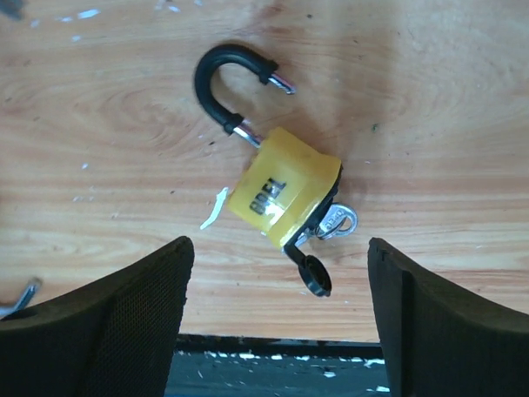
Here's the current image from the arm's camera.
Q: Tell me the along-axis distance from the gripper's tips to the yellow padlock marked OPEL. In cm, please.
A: 2.4 centimetres
